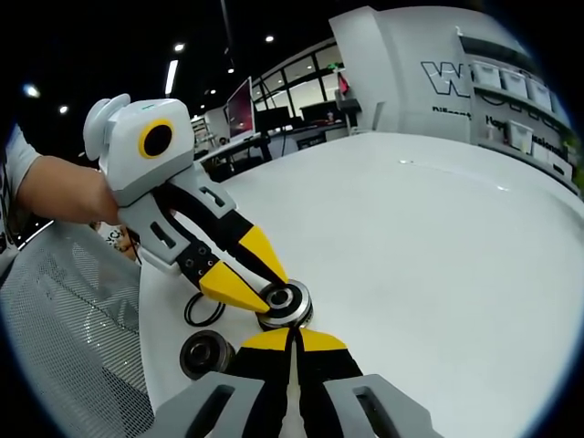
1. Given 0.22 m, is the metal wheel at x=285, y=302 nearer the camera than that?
yes
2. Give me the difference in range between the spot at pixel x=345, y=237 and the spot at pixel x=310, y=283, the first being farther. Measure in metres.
Subtracting the depth of the spot at pixel x=310, y=283 from that of the spot at pixel x=345, y=237 gives 0.04 m.
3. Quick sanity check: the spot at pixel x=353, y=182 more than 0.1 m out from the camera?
yes
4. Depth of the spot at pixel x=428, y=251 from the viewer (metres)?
Relative to the camera, the spot at pixel x=428, y=251 sits at a depth of 0.16 m.
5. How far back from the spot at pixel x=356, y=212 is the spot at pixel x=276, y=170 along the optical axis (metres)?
With the spot at pixel x=356, y=212 set to zero depth, the spot at pixel x=276, y=170 sits at 0.30 m.
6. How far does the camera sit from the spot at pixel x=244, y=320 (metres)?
The spot at pixel x=244, y=320 sits 0.14 m from the camera.
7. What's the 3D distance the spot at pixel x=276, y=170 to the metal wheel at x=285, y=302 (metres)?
Going straight from the spot at pixel x=276, y=170 to the metal wheel at x=285, y=302 covers 0.48 m.
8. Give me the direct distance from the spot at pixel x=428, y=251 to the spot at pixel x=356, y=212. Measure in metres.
As the crow flies, the spot at pixel x=428, y=251 to the spot at pixel x=356, y=212 is 0.11 m.
